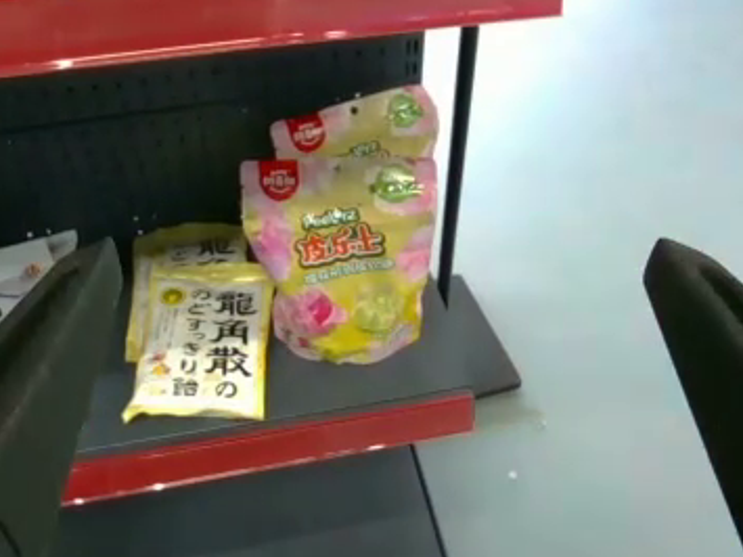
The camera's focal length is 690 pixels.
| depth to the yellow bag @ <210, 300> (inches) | 28.3 |
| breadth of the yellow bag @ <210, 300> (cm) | 12.0 |
